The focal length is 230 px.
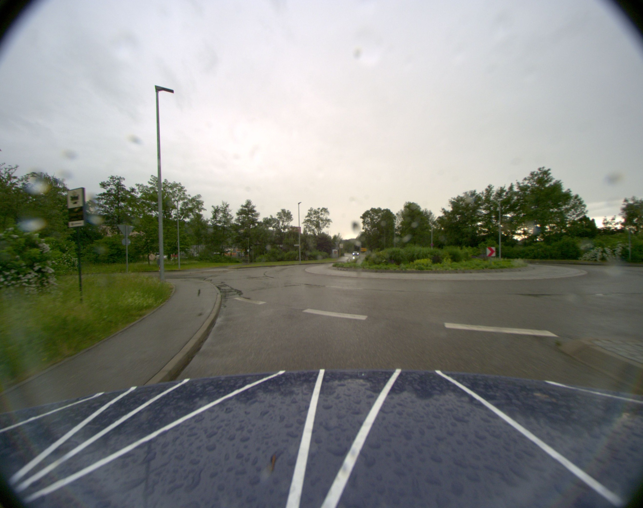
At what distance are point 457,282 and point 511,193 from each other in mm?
34010

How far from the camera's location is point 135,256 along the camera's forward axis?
3266cm

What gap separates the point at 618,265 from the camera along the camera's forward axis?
2139 cm

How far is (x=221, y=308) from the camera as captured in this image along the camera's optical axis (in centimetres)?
660

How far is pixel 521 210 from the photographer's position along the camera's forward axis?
31.5 meters

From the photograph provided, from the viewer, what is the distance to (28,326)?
3950 mm

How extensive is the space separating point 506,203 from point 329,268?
1163 inches

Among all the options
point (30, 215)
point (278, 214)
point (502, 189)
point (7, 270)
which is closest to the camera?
point (7, 270)

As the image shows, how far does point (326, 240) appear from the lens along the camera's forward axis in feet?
193

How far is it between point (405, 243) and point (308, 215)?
3349 centimetres

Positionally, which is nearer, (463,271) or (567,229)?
(463,271)

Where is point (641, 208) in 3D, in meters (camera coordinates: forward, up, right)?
(29.90, 6.33, 42.25)

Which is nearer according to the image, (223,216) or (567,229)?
(567,229)

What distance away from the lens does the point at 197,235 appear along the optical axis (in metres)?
50.5

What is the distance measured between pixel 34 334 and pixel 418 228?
51022 millimetres

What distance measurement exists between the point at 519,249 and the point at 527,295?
1068 inches

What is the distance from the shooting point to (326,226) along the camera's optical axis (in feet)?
251

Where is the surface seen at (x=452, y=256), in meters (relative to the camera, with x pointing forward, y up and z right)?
(15.36, -0.02, 8.84)

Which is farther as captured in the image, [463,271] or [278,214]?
[278,214]

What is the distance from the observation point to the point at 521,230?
97.5 ft

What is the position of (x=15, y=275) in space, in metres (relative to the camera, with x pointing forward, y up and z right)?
(6.25, -0.52, -8.50)

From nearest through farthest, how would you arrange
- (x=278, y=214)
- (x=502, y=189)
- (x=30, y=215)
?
1. (x=30, y=215)
2. (x=502, y=189)
3. (x=278, y=214)

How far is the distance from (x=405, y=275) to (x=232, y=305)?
8.93m
